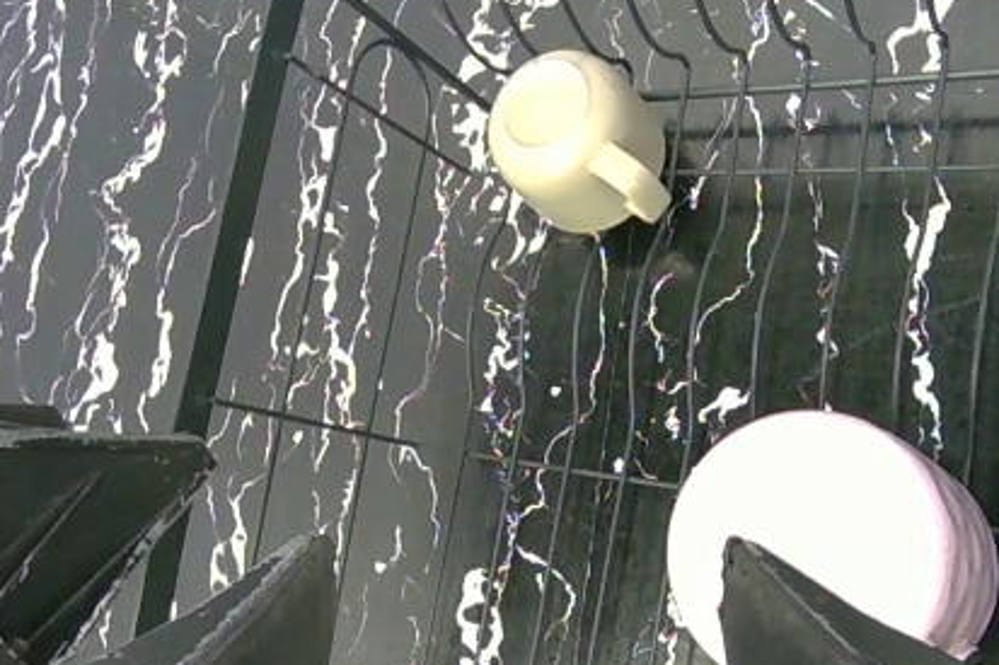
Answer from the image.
Prompt: If the end effector travels 160 millimeters straight along where it's pointed, does it stop short of the mug seen at (572, 139)? Return a boolean.
Response: true

Prompt: left or right of the gripper, the mug seen at (572, 139)?
Response: right

Prompt: How far is the mauve cup seen at (838, 538) displaced sideways from the gripper fingers?
Response: right by 87 millimeters

Prompt: What's the remaining forward stroke to the mauve cup seen at (838, 538)?
Response: 67 millimeters

